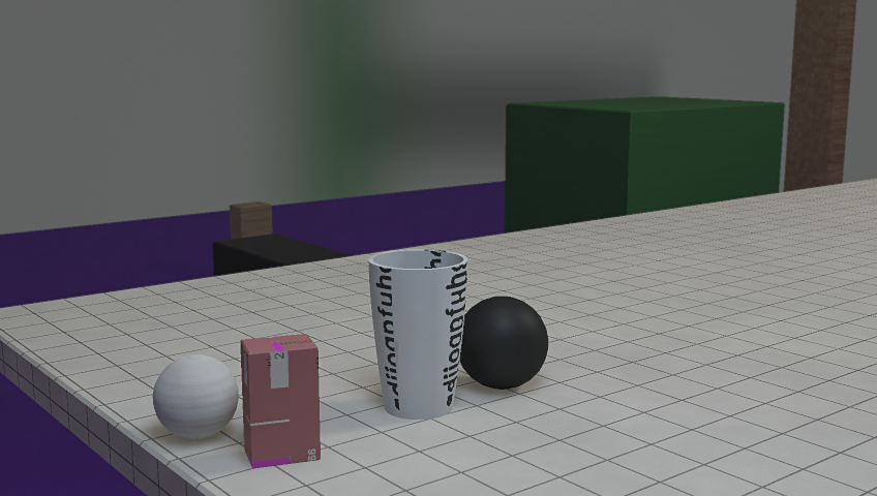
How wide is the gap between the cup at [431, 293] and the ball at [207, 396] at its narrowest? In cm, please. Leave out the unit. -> 8
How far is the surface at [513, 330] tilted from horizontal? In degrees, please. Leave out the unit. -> 60
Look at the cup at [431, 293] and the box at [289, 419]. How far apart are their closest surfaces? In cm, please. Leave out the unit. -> 5
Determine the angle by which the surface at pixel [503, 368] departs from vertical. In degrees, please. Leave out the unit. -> 16
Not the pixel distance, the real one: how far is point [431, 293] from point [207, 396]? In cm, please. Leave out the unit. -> 13
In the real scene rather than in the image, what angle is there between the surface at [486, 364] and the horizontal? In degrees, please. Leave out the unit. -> 78
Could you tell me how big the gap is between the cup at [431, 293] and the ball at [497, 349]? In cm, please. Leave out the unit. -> 1
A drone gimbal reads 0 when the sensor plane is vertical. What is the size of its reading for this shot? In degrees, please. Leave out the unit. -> 11
